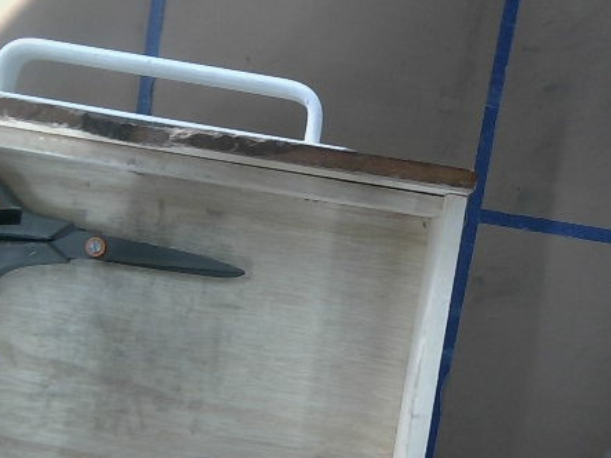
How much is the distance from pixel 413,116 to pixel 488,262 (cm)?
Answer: 11.7 cm
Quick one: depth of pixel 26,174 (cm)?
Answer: 36.4 cm
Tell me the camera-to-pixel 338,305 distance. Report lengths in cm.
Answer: 35.1 cm
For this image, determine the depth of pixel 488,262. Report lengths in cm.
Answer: 45.1 cm
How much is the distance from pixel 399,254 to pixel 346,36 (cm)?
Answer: 17.6 cm
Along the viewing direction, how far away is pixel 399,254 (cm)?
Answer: 34.9 cm
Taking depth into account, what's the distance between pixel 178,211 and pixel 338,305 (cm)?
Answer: 10.2 cm
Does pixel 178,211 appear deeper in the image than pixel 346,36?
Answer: no
